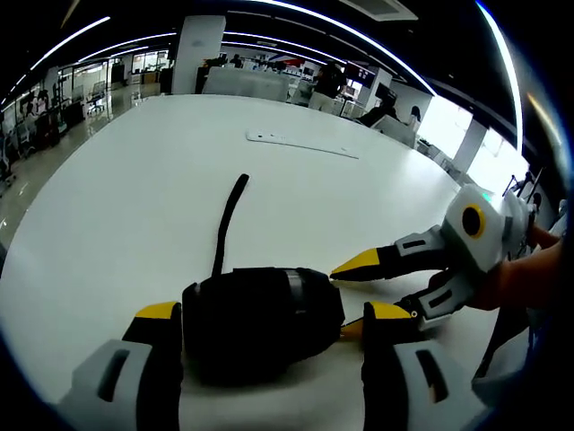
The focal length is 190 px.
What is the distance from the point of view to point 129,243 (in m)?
0.147

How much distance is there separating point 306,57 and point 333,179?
6.299 metres

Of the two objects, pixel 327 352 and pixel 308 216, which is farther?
pixel 308 216

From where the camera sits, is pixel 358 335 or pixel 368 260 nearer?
pixel 358 335

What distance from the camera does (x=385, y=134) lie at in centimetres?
119.5

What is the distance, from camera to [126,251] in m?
0.140

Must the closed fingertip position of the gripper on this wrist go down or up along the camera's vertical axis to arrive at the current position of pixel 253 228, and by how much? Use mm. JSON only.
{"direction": "up", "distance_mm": 48}

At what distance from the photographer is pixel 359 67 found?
246.1 centimetres

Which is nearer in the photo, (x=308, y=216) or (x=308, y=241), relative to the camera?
(x=308, y=241)

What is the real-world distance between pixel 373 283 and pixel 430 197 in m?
0.493

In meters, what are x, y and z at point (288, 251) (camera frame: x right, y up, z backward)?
(0.008, -0.034, -0.195)

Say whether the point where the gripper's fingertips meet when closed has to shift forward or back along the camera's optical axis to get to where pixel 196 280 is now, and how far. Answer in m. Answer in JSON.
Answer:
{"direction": "forward", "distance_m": 0.031}

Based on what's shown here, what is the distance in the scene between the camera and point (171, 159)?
0.265 meters

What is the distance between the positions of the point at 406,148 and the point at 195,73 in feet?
15.999

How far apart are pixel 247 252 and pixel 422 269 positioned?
0.595 ft

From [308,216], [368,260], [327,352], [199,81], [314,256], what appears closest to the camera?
[327,352]

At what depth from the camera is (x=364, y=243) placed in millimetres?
232

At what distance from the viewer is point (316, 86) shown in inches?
92.37

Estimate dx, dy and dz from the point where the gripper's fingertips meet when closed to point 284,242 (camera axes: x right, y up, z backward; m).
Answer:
(0.001, 0.033, -0.086)

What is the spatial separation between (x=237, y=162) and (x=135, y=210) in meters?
0.177

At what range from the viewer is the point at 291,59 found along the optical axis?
4.219 metres

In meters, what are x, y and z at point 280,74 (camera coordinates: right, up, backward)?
(-0.003, 0.784, -0.812)

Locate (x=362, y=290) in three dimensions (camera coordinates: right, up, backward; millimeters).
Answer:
(88, -76, -179)

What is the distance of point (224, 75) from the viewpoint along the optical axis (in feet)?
2.461

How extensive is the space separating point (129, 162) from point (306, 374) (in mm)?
374

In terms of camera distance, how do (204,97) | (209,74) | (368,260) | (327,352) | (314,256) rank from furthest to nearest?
(209,74), (204,97), (314,256), (368,260), (327,352)

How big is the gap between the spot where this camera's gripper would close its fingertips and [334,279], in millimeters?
84
